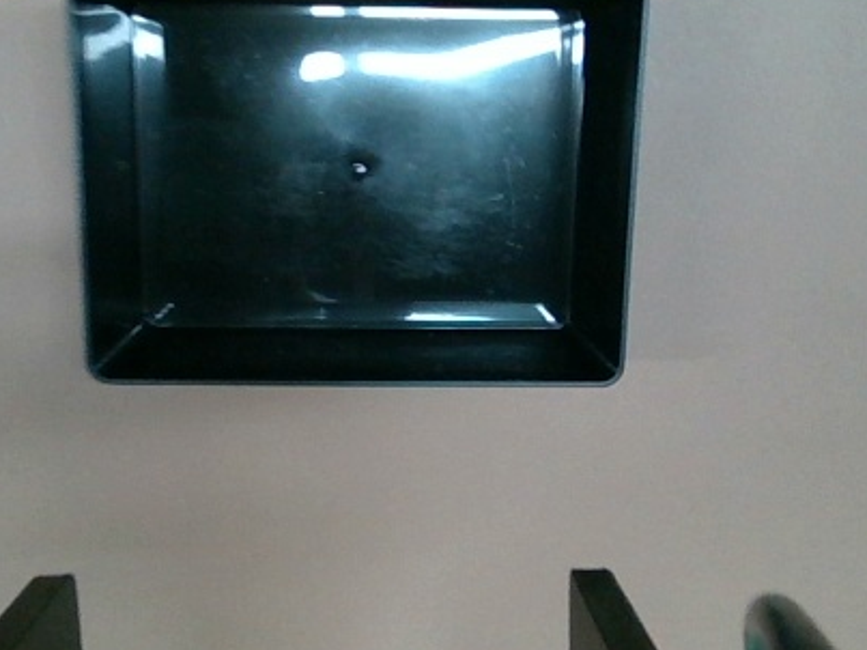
Only counting the approach direction, the glossy black box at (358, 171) is forward of the fingertip plane by 42.7 centimeters.
To aim directly at the glossy black box, the end effector must shift, in its own camera frame, up.
